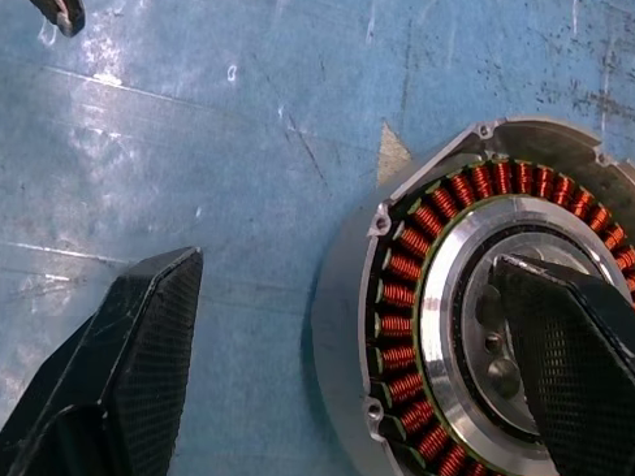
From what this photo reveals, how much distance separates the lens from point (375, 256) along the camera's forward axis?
106 mm

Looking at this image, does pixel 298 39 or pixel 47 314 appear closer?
pixel 47 314

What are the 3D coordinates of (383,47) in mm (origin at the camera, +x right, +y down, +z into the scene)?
(19, -55, 146)

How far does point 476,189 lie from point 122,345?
8.2 cm

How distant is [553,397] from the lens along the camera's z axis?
0.278 feet

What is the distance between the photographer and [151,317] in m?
0.073

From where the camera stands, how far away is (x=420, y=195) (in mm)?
110

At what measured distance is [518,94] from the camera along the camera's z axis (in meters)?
0.164

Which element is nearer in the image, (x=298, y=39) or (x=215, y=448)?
(x=215, y=448)

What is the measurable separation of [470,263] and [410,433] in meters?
0.037

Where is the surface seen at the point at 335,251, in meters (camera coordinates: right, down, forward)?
(0.004, 0.003, 0.116)

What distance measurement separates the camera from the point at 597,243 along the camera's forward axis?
12.4 cm

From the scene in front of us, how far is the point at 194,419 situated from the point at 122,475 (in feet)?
0.158

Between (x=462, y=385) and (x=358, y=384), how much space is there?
2.2cm

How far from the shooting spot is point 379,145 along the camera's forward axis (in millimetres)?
140

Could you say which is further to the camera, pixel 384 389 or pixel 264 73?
pixel 264 73

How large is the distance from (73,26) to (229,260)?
62mm

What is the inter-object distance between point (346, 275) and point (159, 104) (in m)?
0.059

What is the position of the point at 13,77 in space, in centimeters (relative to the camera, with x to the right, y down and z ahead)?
(-6.6, -3.5, 10.6)

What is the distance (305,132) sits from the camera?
132 mm

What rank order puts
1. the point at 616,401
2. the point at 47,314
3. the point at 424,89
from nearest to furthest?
the point at 616,401
the point at 47,314
the point at 424,89

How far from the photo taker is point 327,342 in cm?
11.2

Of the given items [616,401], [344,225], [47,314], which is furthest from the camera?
[344,225]
